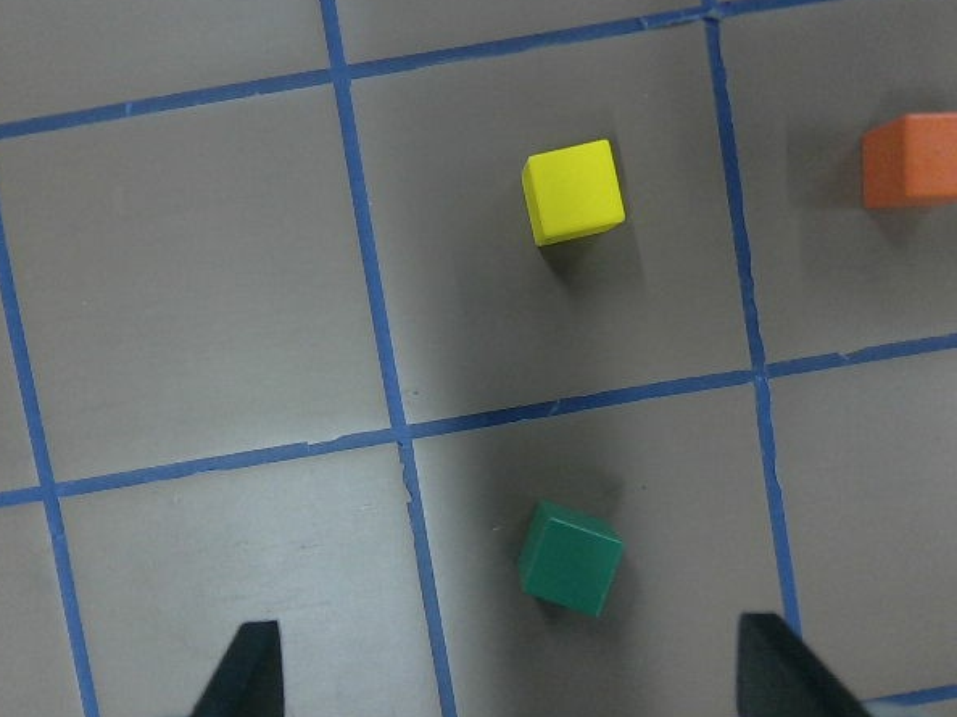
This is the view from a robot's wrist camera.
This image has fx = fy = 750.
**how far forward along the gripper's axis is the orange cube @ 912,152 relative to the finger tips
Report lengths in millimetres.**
Looks like 298 millimetres.

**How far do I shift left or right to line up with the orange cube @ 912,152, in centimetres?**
Something like 26.5 centimetres right.

